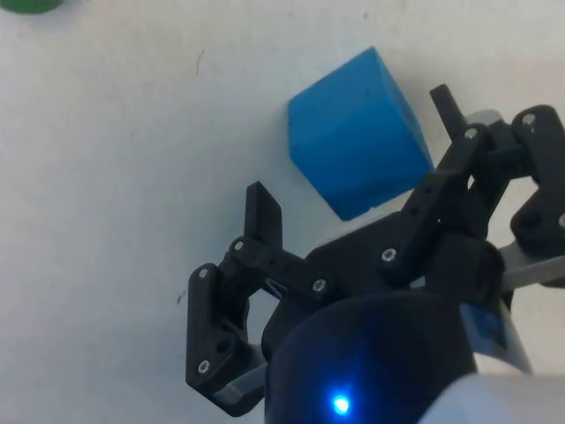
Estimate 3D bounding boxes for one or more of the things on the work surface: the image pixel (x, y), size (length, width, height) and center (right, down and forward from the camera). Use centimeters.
blue cube: [354, 134]; [5.0, 4.8, 5.3]; [3.6, -3.9, 25.7] cm

